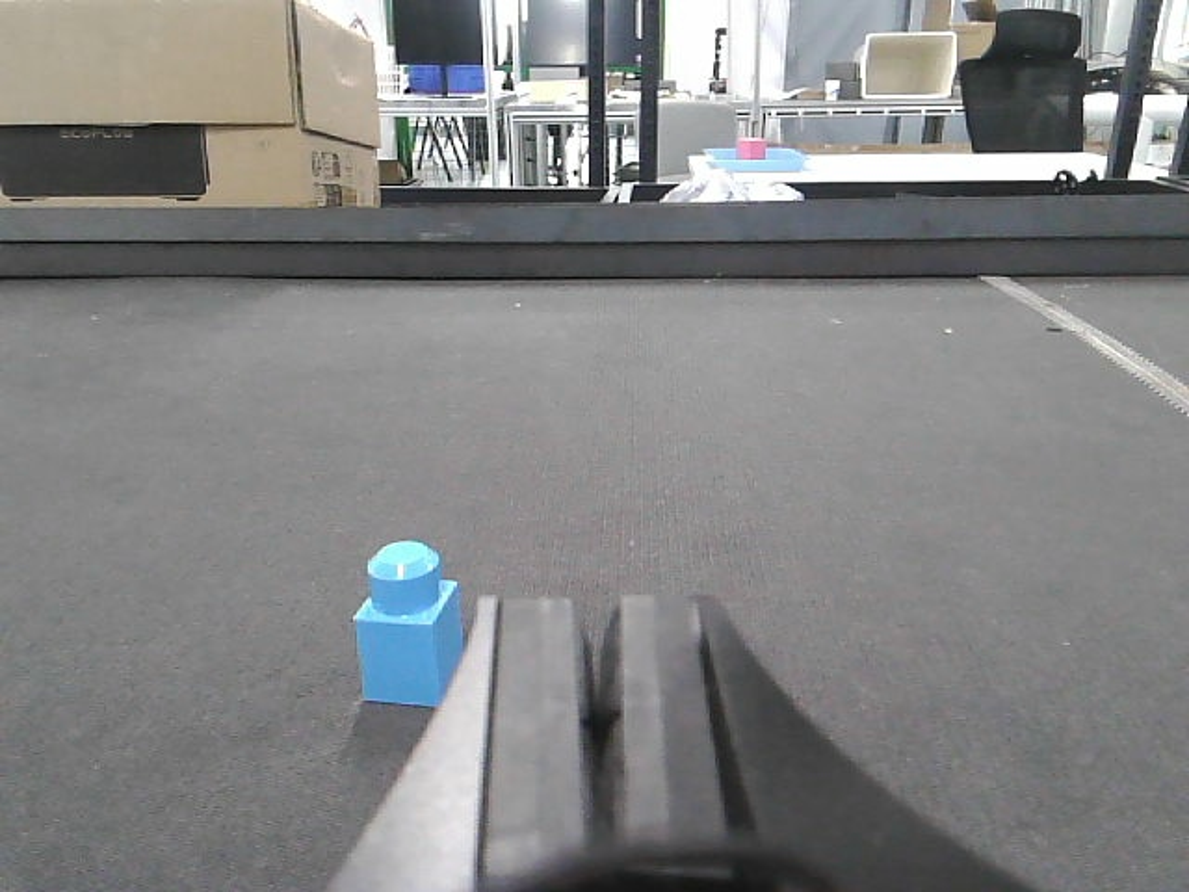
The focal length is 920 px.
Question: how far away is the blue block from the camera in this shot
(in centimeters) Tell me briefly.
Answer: It's roughly 36 centimeters from the lens.

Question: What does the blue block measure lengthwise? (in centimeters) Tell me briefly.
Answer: close to 6 centimeters

